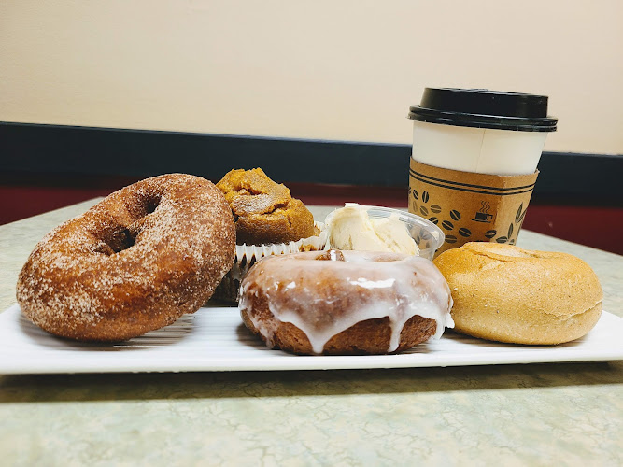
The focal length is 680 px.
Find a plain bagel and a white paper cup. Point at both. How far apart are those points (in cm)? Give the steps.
Plain bagel: at (520, 293), depth ≈ 35.3 cm
White paper cup: at (480, 131), depth ≈ 41.7 cm
Offset in the image plane ≈ 9.4 cm
Depth offset = 41.7 − 35.3 = 6.4 cm
Total distance = √(offset in the image plane² + depth offset²) = √(9.4² + 6.4²) = 11.4 cm
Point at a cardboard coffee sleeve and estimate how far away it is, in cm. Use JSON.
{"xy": [470, 203], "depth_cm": 43.1}
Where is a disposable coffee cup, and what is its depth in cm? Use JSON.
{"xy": [476, 161], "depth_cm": 42.5}
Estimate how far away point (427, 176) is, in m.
0.448
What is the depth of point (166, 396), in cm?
30.5
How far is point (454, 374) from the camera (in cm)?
33.4
